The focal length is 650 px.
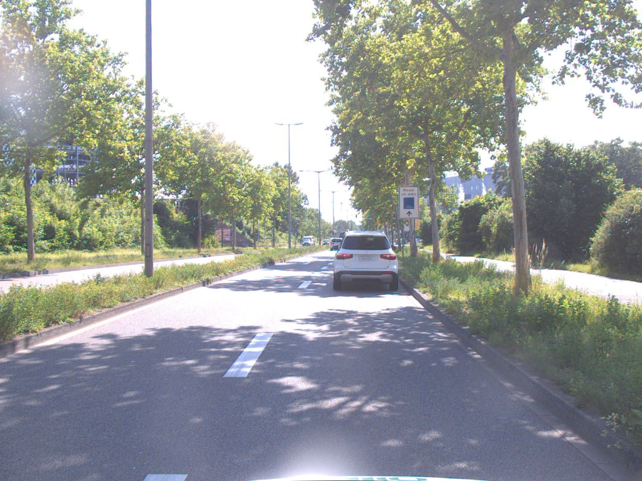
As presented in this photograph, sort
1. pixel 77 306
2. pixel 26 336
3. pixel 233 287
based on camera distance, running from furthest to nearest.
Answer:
1. pixel 233 287
2. pixel 77 306
3. pixel 26 336

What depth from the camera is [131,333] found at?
9.95 metres

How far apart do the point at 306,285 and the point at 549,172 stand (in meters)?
19.9

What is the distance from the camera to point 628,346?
6.80 meters

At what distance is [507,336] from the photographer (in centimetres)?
770

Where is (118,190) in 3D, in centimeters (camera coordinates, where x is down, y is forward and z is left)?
(-336, 4639, 1436)

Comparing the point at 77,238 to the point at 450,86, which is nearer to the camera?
the point at 450,86

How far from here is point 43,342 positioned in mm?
9173

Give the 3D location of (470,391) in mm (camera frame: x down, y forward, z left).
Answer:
(1427, 6367, -1483)

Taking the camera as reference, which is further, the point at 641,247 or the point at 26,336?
the point at 641,247

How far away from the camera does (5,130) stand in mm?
28535

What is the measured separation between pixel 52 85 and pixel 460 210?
3869cm

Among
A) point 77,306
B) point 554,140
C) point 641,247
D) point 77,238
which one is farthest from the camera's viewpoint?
point 77,238

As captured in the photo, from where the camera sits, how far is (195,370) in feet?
24.1

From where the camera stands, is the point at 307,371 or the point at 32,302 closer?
the point at 307,371

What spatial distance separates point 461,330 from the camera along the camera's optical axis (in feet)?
33.0

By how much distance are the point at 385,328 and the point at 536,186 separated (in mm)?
27117

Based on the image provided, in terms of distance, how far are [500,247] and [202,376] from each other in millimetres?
42788

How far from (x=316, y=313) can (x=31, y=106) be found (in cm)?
2085

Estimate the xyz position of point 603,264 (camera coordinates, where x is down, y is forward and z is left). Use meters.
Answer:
(0.93, 25.66, -11.33)

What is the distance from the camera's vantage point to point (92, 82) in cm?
2678

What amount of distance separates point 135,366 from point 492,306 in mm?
5128

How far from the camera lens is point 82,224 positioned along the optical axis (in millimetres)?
59104
